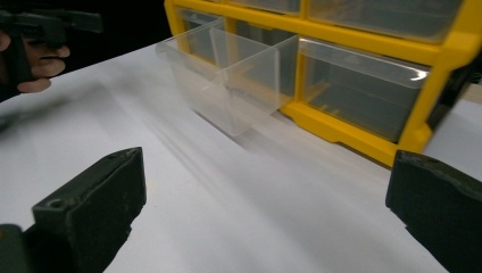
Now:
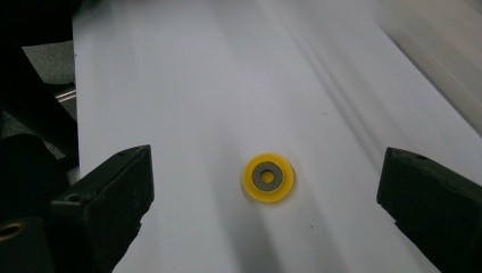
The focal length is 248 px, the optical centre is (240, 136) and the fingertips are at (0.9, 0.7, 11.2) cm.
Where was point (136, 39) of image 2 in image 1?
[38, 143]
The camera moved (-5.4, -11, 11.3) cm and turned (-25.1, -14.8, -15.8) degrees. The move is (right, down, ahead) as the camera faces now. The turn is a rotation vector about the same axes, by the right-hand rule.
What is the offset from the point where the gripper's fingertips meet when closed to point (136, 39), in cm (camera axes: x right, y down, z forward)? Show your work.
Same point in image 1: (38, 143)
Lens distortion: small
Without the rotation = (38, 143) rotated by (25.1, 14.8, 15.8) degrees = (130, -10)
Disparity in y = -10 − 39 = -49 px
Pixels from centre = -10 − 136 = -146 px
Depth = (focal length × move down − pixels from centre × move ahead) ÷ disparity = (248 × (-11) − (-146) × 11.3) ÷ (-49) = (-2728 − (-1649.8)) ÷ (-49) = -1078.2 ÷ (-49) = 22.0 cm
Right of the camera = (x − centre x) × depth ÷ focal length = (136 − 240) × 22.0 ÷ 248 = -9.2 cm
Down from the camera = (y − centre y) × depth ÷ focal length = (39 − 136) × 22.0 ÷ 248 = -8.6 cm
Offset = (right, down, depth) − fingertips = (-9.2, -8.6, 22.0) − (0.9, 0.7, 11.2) = (-10.1, -9.3, 10.8) cm
Between the fingers? no
